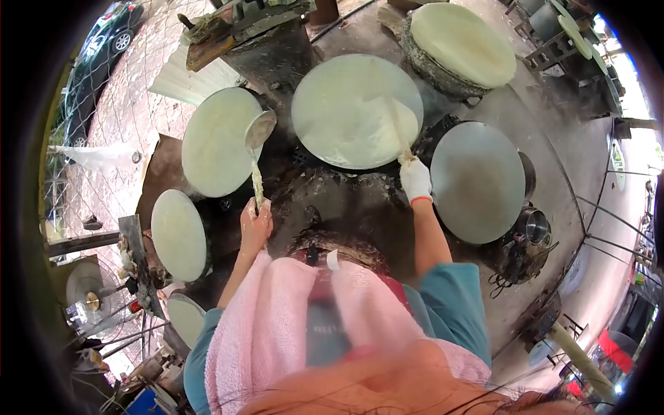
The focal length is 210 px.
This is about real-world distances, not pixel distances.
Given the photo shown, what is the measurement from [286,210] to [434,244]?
1.072 metres

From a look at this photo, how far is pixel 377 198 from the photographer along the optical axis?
1317mm

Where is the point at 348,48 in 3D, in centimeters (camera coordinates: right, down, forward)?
(0.0, -126.3, 118.2)

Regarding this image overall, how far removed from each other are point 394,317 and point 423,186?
1.220 feet

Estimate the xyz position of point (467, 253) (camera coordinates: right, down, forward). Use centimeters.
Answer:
(74.8, 20.5, 117.7)

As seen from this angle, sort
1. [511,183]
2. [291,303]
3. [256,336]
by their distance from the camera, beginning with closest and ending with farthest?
[256,336], [291,303], [511,183]

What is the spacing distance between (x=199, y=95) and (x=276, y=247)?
1112mm

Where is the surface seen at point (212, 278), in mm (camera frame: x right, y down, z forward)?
(-688, 292, 892)

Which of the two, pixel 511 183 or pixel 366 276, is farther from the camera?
pixel 511 183

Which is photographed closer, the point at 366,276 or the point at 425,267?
the point at 366,276

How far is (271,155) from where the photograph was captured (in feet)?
2.240

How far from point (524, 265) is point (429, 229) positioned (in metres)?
0.704

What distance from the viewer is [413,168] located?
0.497m

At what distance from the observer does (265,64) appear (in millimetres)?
600

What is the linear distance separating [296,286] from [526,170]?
1.259m

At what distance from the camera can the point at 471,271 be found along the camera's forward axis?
0.380m

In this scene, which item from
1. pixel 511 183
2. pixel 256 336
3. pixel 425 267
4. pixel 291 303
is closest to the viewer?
pixel 256 336

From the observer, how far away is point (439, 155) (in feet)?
1.839

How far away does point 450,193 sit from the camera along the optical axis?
0.580 m

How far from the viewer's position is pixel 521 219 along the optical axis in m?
0.628

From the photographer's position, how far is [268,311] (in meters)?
0.225

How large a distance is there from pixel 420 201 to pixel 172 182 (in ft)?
5.864
